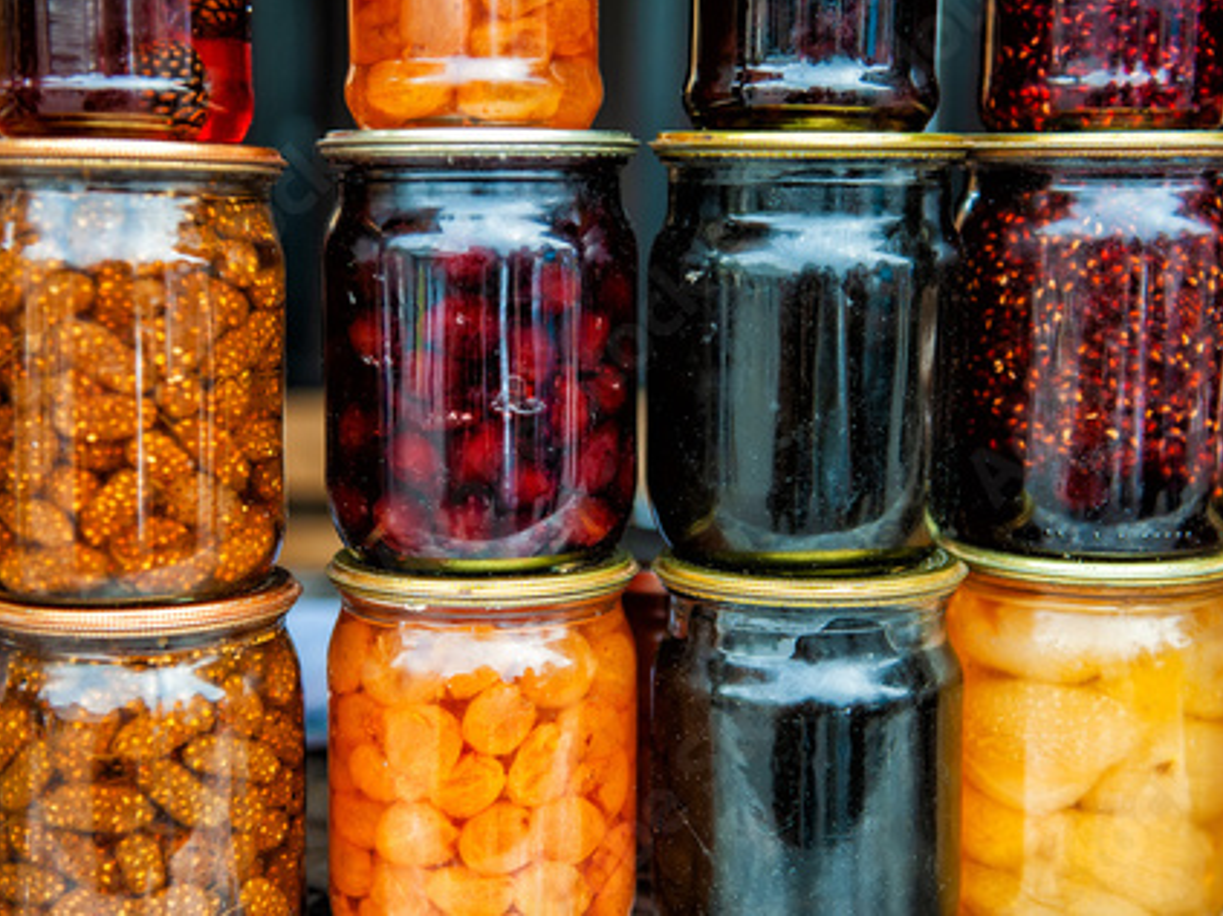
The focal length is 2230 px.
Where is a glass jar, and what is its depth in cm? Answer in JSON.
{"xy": [119, 368], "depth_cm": 59.4}
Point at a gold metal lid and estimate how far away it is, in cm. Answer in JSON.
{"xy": [114, 157], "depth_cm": 58.9}
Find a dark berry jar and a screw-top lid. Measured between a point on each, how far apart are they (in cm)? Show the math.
Dark berry jar: pixel (478, 351), depth: about 60.8 cm
Screw-top lid: pixel (143, 616), depth: about 59.9 cm
Difference across the image: about 11.5 cm
Depth difference = 60.8 - 59.9 = 0.9 cm
Total distance = sqrt(difference across the image^2 + depth difference^2) = sqrt(11.5^2 + 0.9^2) = 11.5 cm
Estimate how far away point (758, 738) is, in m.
0.627
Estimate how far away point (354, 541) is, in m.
0.639
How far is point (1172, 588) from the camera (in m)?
0.641
